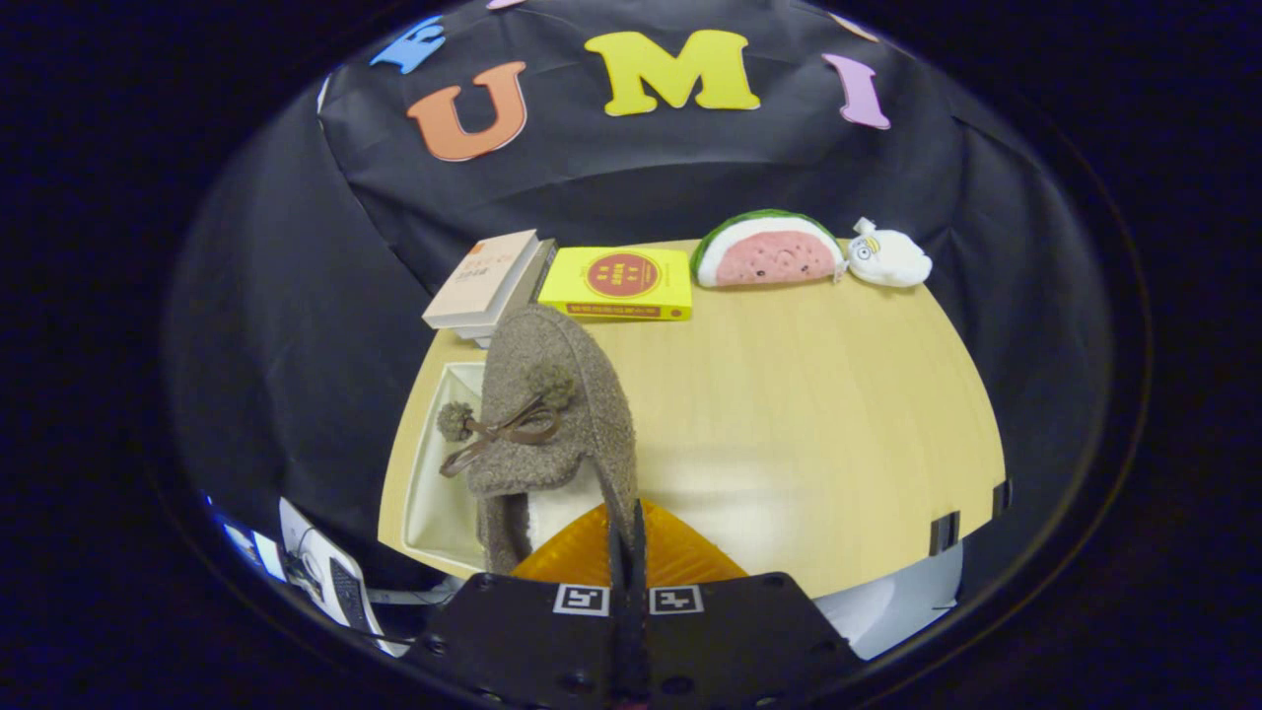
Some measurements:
If I put my fingers on the left side of the yellow book, from the camera's view, are they between the yellow book and the small white plush at (891, 262)?
Options: no | yes
no
To push the small white plush at (891, 262) toward the yellow book, which side of the small white plush at (891, 262) does my hand go on, left or right, from the camera's view?
Options: left | right
right
